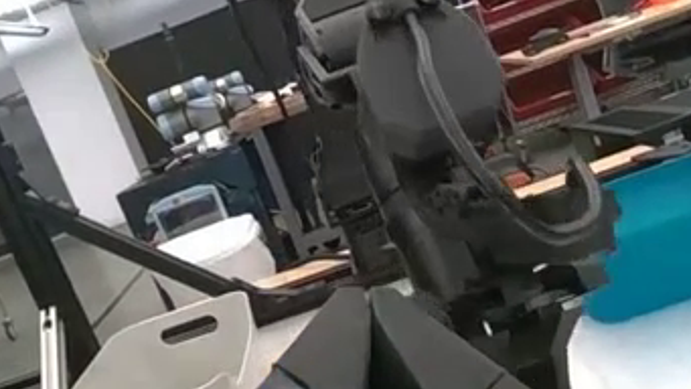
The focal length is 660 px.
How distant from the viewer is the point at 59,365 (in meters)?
0.690

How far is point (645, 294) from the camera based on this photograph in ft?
1.615

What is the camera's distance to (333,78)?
14.32 inches

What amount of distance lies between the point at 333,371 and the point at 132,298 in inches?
146.29

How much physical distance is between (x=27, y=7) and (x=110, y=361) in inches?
182.63

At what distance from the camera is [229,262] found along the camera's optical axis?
231.0 cm

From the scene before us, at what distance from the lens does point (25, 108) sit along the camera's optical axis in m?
4.542

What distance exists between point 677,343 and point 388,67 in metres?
0.303

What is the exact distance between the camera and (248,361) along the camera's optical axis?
52.9cm

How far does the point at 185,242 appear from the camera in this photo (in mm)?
2641

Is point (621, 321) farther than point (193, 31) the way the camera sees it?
No

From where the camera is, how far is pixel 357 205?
0.708 meters

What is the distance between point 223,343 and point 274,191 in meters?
2.198

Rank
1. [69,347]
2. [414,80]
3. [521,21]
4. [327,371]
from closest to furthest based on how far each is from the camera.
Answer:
[327,371] < [414,80] < [69,347] < [521,21]

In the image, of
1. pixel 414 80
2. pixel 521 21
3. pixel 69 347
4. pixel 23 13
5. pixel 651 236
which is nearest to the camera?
pixel 414 80

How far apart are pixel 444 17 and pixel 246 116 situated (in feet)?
8.082

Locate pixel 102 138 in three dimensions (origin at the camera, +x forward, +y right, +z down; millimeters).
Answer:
(4562, -1733, -396)

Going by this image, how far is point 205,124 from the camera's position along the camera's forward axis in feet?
9.415

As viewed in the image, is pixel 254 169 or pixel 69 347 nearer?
pixel 69 347

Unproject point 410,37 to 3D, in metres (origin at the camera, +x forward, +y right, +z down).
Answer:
(0.300, 0.029, -0.071)

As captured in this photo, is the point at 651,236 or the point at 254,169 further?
the point at 254,169

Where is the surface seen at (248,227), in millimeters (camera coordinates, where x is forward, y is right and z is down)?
(2573, -388, 132)

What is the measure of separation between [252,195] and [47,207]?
215.8 cm
